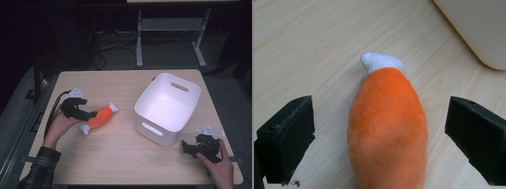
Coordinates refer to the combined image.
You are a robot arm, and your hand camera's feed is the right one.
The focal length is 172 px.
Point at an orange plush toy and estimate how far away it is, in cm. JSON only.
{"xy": [387, 127], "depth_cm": 14.0}
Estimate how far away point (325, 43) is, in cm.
25.6
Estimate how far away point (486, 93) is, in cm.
21.5
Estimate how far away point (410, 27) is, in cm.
27.4
